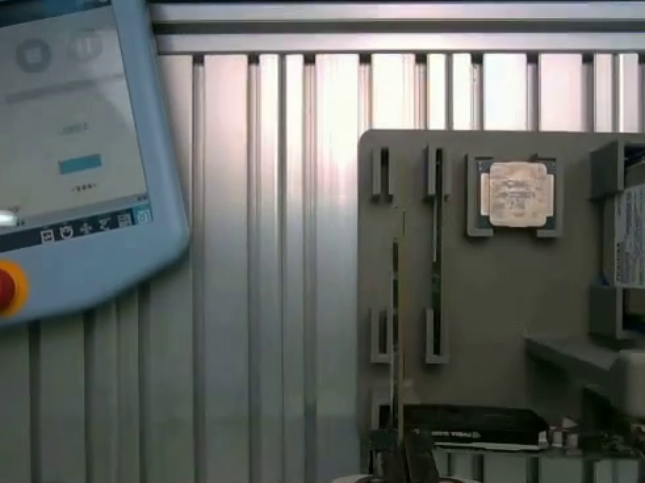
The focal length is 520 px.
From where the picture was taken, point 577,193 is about 34.9 centimetres away.
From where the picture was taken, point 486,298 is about 34.8 centimetres away.
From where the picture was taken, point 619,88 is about 36.0 centimetres away.
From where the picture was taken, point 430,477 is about 11.2 centimetres away.
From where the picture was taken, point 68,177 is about 35.0 centimetres away.
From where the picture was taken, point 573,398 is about 33.9 centimetres away.
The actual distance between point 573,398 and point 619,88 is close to 22.2 centimetres.
